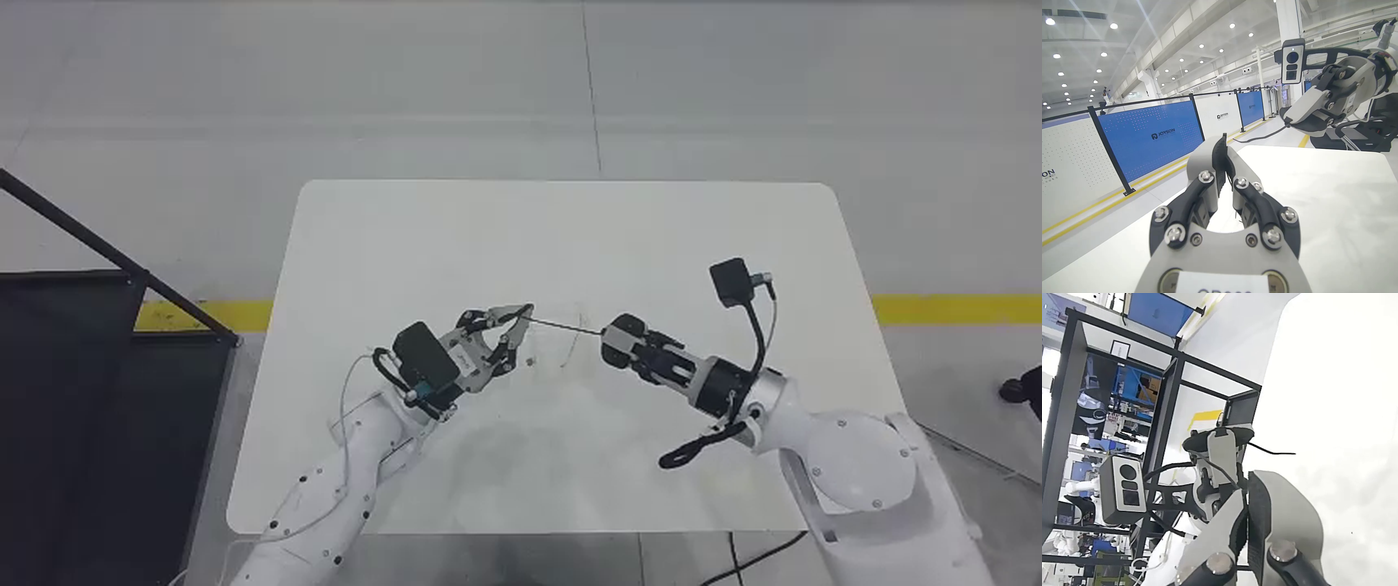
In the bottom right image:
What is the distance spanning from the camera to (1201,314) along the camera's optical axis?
12.643 ft

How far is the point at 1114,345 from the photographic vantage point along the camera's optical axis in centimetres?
390.8

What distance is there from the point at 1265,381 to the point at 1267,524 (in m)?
0.604

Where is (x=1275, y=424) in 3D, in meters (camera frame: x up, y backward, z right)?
(0.030, -0.573, 0.116)

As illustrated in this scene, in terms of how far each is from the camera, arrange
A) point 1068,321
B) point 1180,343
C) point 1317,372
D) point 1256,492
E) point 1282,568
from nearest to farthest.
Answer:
1. point 1282,568
2. point 1256,492
3. point 1317,372
4. point 1068,321
5. point 1180,343

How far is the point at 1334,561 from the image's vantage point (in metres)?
0.341

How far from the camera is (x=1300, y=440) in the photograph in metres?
0.480

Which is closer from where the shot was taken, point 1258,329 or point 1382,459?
point 1382,459

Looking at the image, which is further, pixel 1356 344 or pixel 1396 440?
pixel 1356 344

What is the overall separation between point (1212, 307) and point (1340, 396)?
3632mm

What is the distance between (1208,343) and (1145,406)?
42.44 inches

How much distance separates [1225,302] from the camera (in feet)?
10.726

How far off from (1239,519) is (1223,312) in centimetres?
347.2

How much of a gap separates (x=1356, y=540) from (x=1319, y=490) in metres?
0.103

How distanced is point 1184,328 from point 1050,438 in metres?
3.856

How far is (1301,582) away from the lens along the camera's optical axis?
68 mm

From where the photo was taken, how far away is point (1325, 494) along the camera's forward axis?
15.43 inches

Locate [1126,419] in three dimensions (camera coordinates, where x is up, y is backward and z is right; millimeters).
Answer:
(212, -3282, -1069)

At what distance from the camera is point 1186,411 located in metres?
3.380

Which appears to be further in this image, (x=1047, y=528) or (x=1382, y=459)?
(x=1047, y=528)

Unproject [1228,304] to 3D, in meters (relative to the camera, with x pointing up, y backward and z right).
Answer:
(1.500, -3.129, 0.093)

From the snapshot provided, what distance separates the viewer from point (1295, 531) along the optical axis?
8.4cm

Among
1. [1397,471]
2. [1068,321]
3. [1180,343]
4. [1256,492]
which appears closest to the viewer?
[1256,492]
